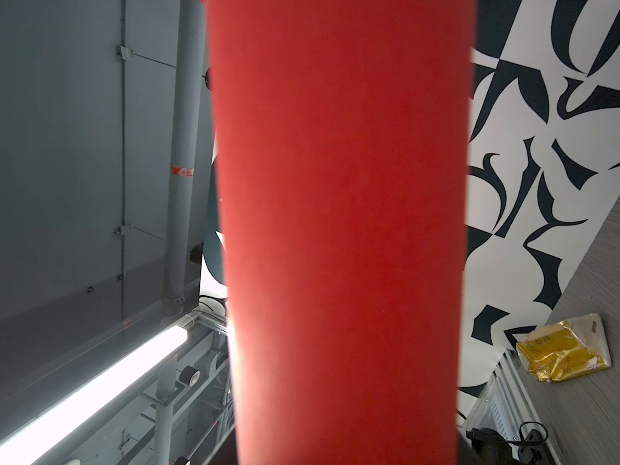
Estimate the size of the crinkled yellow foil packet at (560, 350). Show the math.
Physical size ≈ 14.8 cm
Edges: (522, 361), (605, 338)
Apparent size = √((605 - 522)² + (361 - 338)²) = 86 px
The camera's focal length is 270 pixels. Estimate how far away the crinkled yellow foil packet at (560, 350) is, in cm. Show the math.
Depth = focal length · physical size / apparent size = 270 · 14.8 / 86 = 46.5 cm
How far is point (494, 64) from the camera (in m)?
0.56
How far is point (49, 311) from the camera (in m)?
2.12
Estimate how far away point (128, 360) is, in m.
0.69
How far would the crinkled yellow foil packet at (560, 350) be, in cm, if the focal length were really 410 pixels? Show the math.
Depth = focal length · physical size / apparent size = 410 · 14.8 / 86 = 70.6 cm
